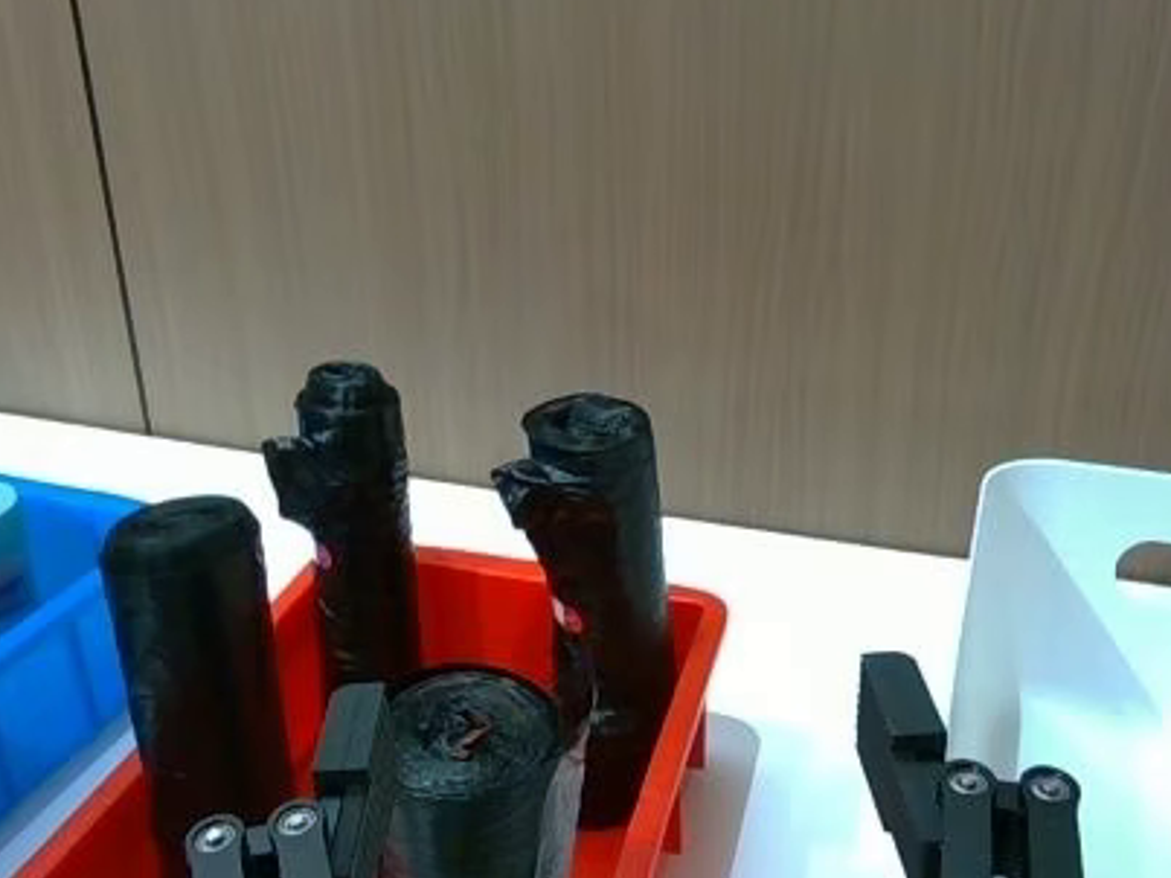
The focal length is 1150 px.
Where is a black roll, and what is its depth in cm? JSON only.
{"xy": [181, 562], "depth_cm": 31.8}
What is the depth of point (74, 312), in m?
0.748
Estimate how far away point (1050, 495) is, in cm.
46.6
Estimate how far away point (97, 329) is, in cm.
74.7
